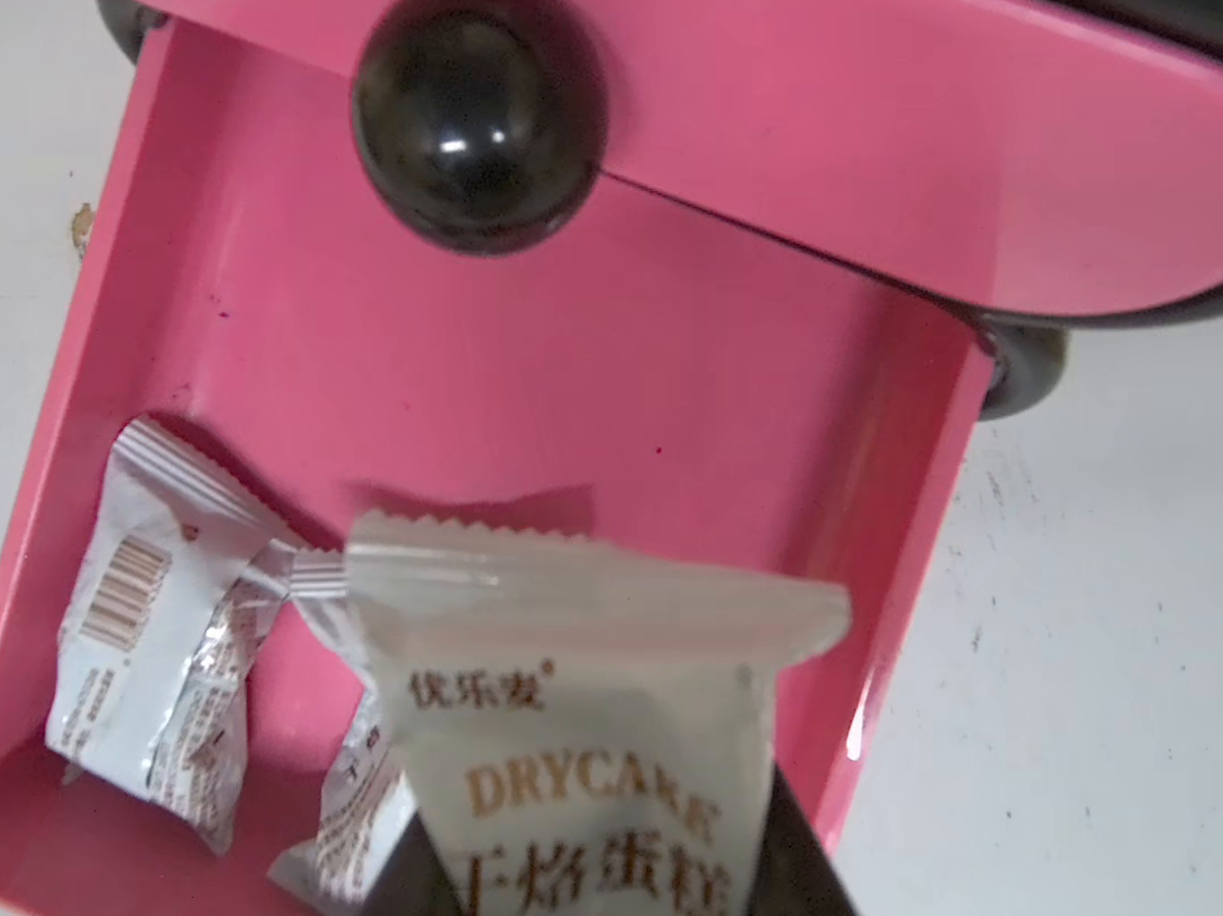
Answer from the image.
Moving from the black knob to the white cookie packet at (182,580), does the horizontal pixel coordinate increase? no
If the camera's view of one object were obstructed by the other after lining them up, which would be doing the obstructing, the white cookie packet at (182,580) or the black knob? the black knob
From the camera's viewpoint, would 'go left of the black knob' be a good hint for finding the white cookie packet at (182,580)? yes
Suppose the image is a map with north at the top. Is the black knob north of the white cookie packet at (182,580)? yes
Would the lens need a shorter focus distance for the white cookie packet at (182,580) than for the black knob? no
